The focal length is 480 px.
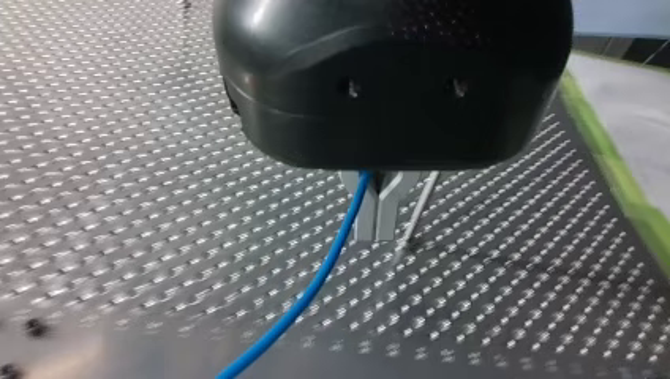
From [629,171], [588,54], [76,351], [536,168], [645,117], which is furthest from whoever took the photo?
[588,54]

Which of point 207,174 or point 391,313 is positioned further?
point 207,174

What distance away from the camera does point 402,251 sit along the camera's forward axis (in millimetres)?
403

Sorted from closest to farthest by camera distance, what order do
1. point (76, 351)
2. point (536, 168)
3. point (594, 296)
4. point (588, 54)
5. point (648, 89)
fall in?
point (76, 351), point (594, 296), point (536, 168), point (648, 89), point (588, 54)

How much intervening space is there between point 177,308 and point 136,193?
0.393 ft

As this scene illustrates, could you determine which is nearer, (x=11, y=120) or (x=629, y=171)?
(x=11, y=120)

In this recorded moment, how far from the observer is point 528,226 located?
46.2cm

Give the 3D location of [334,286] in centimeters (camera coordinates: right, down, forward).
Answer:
(-0.5, 6.2, 36.2)

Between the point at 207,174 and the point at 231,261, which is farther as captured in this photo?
the point at 207,174

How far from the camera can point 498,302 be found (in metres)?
0.384

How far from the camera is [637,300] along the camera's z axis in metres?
0.417

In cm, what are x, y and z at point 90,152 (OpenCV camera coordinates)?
(-21.5, -4.5, 41.6)

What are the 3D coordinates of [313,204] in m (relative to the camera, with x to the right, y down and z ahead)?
(-0.024, 0.000, 0.423)

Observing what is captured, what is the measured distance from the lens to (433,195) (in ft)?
1.538

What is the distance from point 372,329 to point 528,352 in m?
0.118

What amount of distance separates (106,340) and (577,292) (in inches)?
14.32

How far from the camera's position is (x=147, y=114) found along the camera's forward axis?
1.560 ft

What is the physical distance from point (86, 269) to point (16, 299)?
4.3 centimetres

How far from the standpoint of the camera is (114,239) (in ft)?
1.161

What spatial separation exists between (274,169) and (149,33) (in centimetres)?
28.6

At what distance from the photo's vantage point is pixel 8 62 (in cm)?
49.0

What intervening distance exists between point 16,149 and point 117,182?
3.60 inches

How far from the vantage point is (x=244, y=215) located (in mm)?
397
